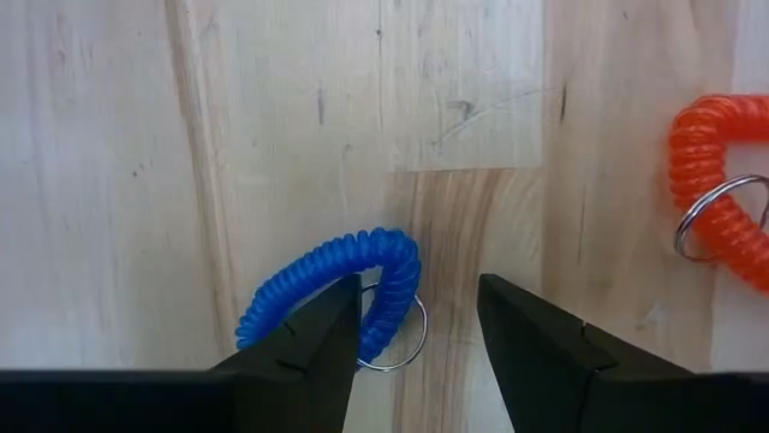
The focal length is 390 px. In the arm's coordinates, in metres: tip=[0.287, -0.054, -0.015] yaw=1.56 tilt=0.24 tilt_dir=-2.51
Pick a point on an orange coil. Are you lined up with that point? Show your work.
Orange coil: at (725, 119)
Spot straight below the gripper: (423, 287)
Offset right in the image ~ 0.067 m
Offset up in the image ~ 0.045 m
Image right, in the arm's axes = (cos(yaw), sin(yaw)) = (cos(1.56), sin(1.56)) = (0.011, 1.000)
Image up, in the arm's axes = (-sin(yaw), cos(yaw)) = (-1.000, 0.011)
Move = offset right * image right + offset up * image up = 0.067 * (0.011, 1.000) + 0.045 * (-1.000, 0.011) = (-0.044, 0.067) m
New position = tip + move = (0.287, -0.054) + (-0.044, 0.067) = (0.243, 0.013) m
Length of the move = sqrt((-0.044)**2 + 0.067**2) = 0.080 m
Lined up (within 0.02 m)? 0.080 >= 0.02, so no
